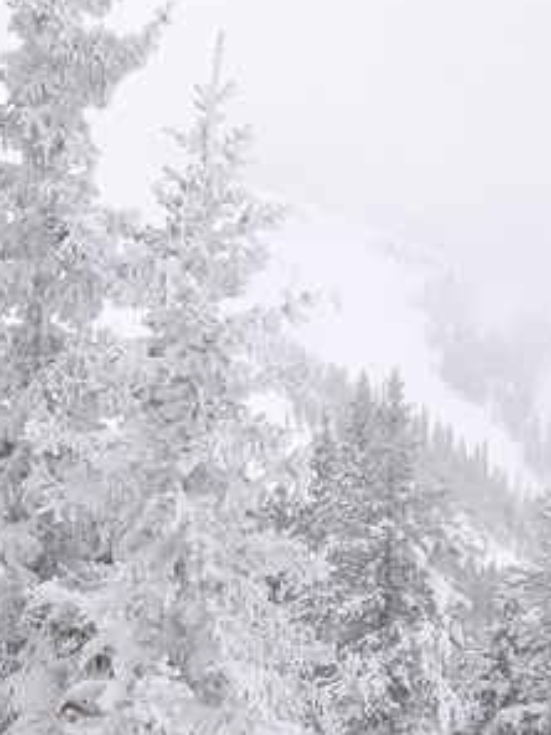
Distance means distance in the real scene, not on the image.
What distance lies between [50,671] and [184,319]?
450cm

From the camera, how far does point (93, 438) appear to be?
10.1 metres

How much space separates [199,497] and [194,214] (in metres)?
2.64

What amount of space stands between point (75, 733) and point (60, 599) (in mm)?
1420

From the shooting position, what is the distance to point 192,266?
10071 mm

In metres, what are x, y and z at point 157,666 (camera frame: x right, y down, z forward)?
(-1.04, 2.65, 9.29)

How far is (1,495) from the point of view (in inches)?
472

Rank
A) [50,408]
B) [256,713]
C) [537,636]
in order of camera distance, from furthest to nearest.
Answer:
[537,636], [50,408], [256,713]

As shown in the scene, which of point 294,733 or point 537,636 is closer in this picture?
point 294,733

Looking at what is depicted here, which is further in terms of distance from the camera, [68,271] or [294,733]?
[68,271]

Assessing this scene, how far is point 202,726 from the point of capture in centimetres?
938

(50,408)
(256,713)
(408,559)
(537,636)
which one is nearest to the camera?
(256,713)

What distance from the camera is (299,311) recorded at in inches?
388

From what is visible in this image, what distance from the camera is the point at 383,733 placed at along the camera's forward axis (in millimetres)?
23955

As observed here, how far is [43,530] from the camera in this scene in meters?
11.9

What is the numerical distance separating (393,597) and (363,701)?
2489 millimetres

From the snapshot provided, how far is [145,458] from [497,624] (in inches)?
901

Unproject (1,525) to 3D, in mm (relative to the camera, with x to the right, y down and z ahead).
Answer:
(-3085, 1773, 11744)

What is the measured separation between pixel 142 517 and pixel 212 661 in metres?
1.49

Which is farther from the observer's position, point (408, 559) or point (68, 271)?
point (408, 559)

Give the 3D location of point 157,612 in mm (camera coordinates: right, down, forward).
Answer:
(-1093, 2281, 9805)

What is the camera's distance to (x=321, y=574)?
33.7 feet

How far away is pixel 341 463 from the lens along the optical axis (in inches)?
1282
